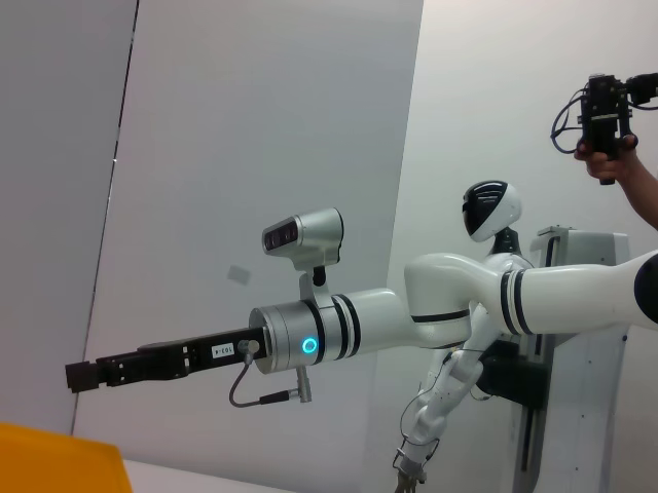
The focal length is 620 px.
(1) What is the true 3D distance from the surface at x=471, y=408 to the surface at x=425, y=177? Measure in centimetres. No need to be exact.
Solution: 96 centimetres
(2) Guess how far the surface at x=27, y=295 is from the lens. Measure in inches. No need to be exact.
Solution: 30 inches
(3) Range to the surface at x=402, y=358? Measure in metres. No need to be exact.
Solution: 2.59 metres
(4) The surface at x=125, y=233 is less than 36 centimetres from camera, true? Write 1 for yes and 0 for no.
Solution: 0
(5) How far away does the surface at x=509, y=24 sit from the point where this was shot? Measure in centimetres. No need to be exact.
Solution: 259 centimetres
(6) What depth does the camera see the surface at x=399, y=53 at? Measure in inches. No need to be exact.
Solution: 34 inches
